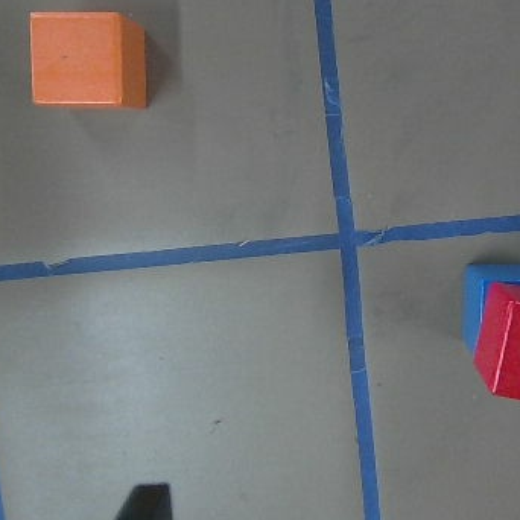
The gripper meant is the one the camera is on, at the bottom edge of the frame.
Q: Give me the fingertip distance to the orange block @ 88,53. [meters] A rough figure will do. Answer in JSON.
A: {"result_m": 0.30}
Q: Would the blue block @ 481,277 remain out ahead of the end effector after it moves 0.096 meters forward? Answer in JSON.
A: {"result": true}
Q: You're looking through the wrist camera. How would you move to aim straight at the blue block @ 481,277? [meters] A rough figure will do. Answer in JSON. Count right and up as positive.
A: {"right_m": 0.07, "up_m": 0.02}
